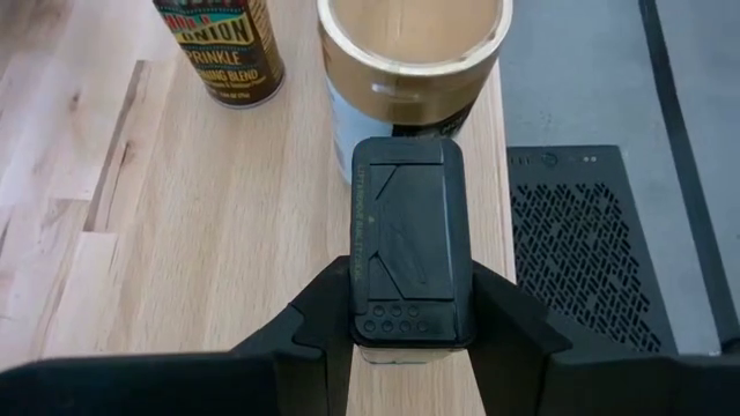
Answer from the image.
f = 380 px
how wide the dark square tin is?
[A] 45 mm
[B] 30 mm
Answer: B
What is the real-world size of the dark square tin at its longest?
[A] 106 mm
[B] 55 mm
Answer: B
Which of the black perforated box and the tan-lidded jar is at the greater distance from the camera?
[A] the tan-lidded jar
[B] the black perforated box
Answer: B
